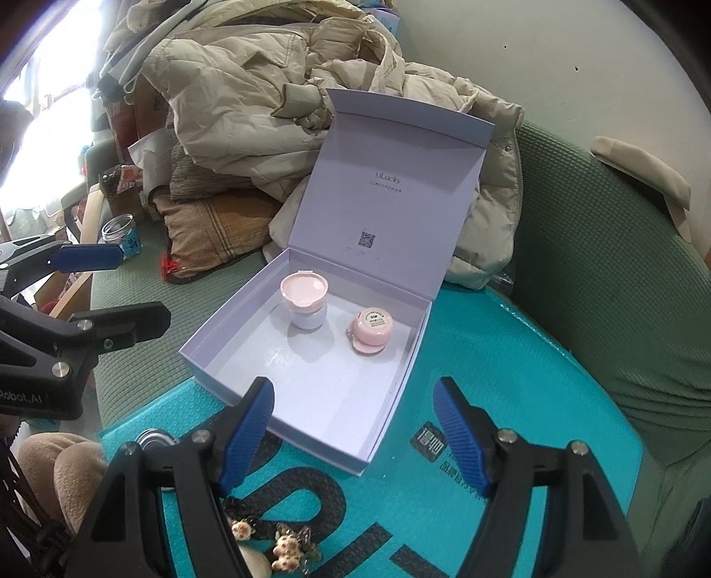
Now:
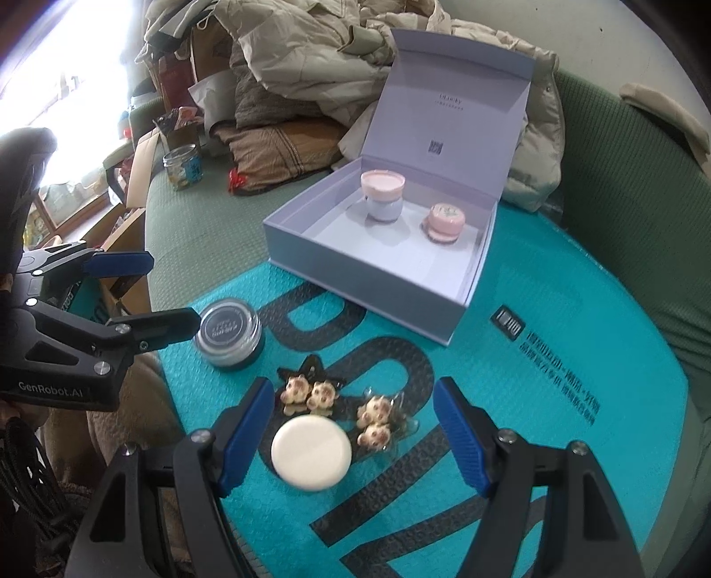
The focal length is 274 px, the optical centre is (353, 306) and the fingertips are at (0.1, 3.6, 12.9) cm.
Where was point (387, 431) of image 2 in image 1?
[296, 561]
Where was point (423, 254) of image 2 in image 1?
[345, 370]
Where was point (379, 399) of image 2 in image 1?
[286, 539]
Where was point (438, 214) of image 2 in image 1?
[364, 324]
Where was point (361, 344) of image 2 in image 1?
[278, 475]
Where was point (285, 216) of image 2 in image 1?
[198, 342]
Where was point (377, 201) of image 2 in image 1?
[298, 313]
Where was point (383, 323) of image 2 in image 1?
[298, 454]
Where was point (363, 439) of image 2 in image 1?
[276, 565]
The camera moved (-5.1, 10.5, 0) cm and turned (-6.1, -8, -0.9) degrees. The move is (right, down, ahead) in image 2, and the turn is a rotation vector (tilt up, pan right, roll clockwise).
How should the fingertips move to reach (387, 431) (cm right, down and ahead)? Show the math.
Match in image 1: (296, 561)
Lens distortion: too large to triangulate
Depth by eye ≈ 17.0 cm
Right of the camera ≈ 2.3 cm
Down from the camera ≈ 8.5 cm
From the fingertips = (right, down, depth) - fingertips = (2.3, 8.5, 17.0) - (0.1, 3.6, 12.9) = (2.2, 4.9, 4.1) cm
Between the fingers? no
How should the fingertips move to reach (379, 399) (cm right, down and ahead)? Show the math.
Match in image 1: (286, 539)
Lens distortion: too large to triangulate
Depth by eye ≈ 18.1 cm
Right of the camera ≈ 1.8 cm
Down from the camera ≈ 6.4 cm
From the fingertips = (right, down, depth) - fingertips = (1.8, 6.4, 18.1) - (0.1, 3.6, 12.9) = (1.7, 2.8, 5.2) cm
Between the fingers? no
